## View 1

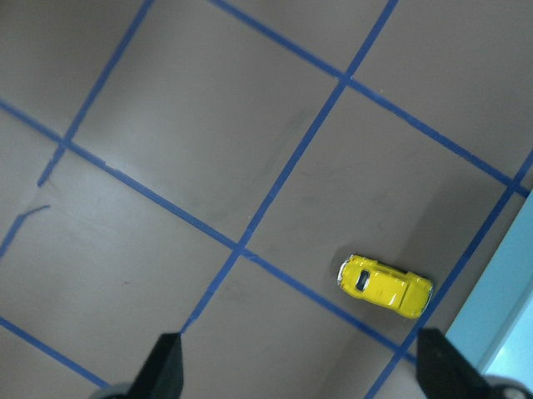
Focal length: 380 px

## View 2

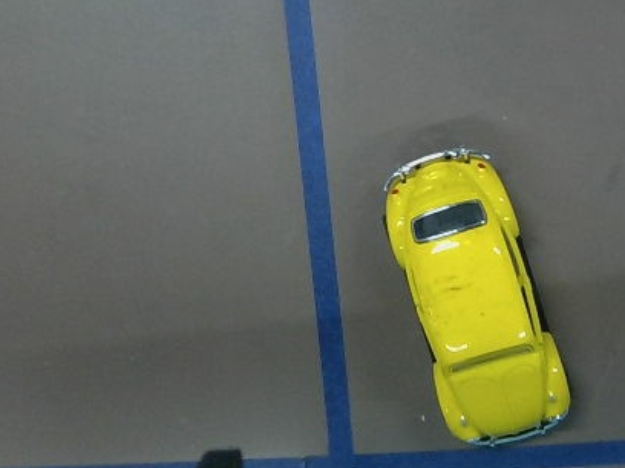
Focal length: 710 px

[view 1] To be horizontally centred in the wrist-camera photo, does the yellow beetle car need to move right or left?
Left.
